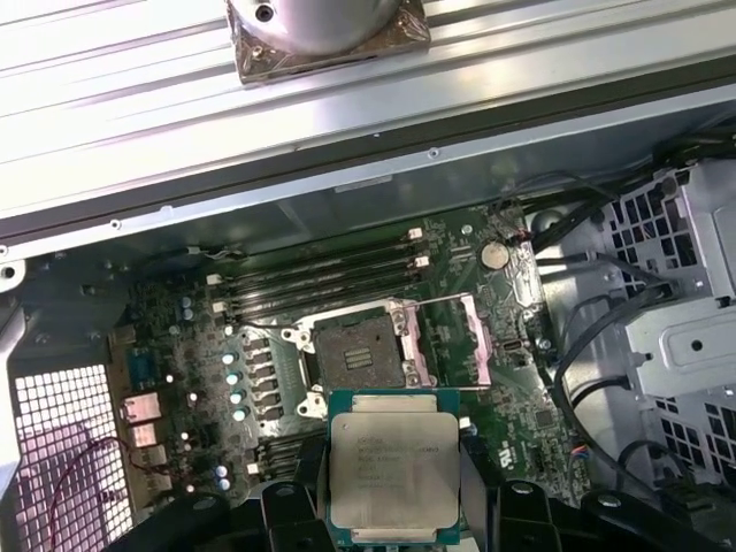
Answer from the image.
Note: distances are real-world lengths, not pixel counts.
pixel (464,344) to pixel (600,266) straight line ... 12.3 cm
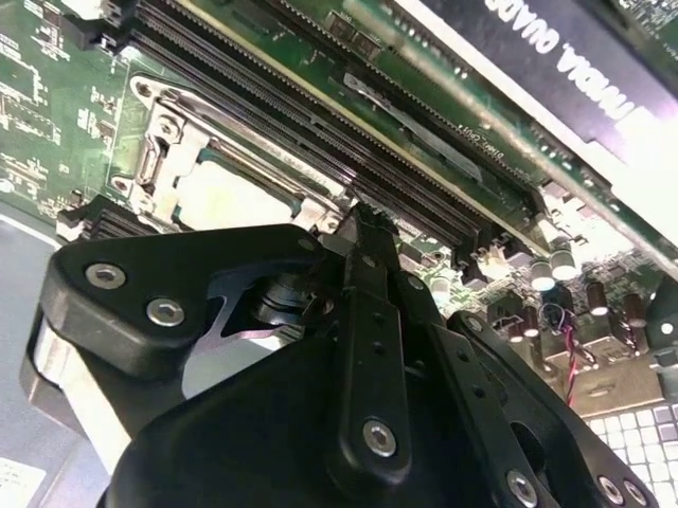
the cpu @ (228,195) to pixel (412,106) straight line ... 7.8 cm
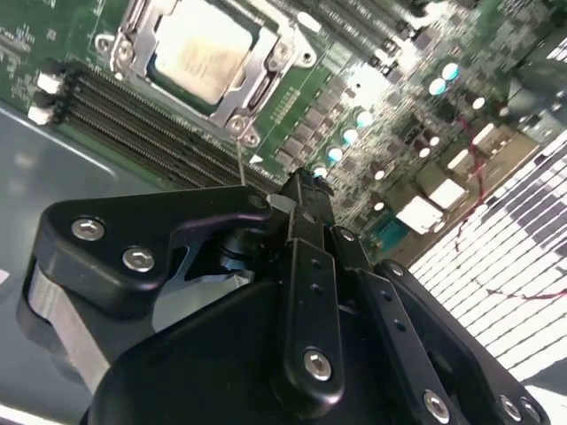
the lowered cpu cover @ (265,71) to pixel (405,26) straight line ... 7.4 cm
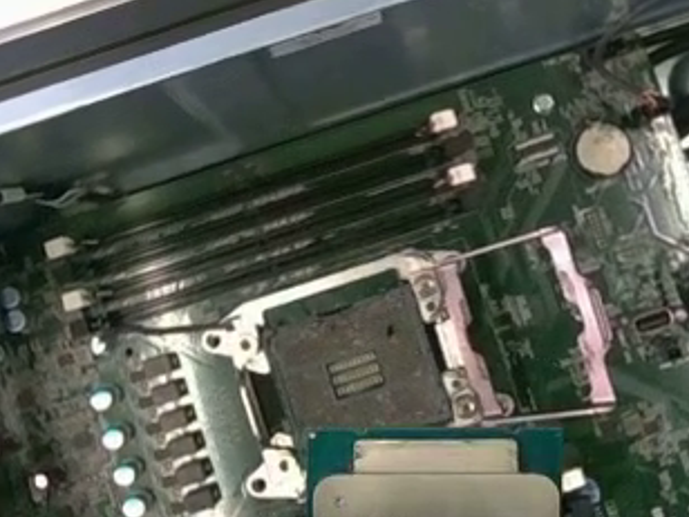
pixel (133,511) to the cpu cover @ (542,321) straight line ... 16.5 cm
